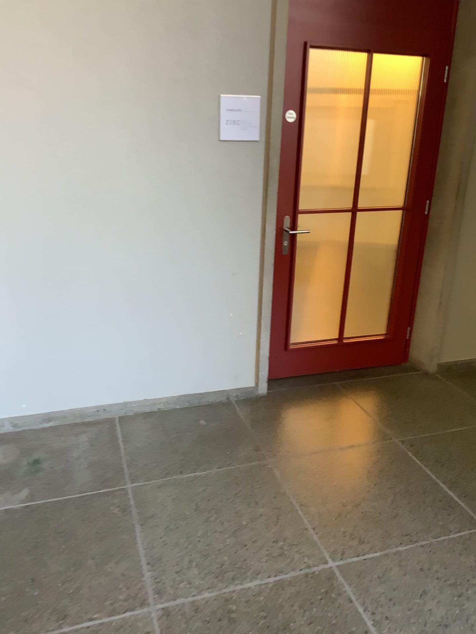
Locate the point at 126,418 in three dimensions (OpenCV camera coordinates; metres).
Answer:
(-0.62, 0.61, 2.94)

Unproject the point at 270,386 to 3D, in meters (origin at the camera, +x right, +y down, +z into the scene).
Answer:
(0.21, 0.49, 3.35)

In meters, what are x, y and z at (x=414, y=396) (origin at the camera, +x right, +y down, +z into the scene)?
(1.10, 0.54, 3.27)

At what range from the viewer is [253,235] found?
2.91 m

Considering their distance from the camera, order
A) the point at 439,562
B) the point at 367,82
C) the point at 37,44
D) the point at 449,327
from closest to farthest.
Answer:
1. the point at 439,562
2. the point at 37,44
3. the point at 367,82
4. the point at 449,327

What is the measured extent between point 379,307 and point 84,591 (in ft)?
8.10

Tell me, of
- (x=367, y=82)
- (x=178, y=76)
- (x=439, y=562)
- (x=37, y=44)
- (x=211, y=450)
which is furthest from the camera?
(x=367, y=82)

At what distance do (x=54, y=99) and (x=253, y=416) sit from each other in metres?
1.92

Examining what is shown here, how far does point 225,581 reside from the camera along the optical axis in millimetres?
1922

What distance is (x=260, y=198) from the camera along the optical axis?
2.92 m

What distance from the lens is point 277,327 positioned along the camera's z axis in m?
3.33

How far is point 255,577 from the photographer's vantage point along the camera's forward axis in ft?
6.37

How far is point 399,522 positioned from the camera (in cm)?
223

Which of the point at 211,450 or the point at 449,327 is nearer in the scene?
the point at 211,450

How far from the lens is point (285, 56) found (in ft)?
8.71

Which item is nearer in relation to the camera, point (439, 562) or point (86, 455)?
point (439, 562)

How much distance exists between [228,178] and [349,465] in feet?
5.21

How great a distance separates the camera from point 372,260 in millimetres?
3414

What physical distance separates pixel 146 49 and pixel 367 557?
2.39 metres

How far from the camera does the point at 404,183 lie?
3293 mm

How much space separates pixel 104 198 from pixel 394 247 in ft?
6.22

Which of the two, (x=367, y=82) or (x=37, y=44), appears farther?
(x=367, y=82)

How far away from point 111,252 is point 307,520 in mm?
1585
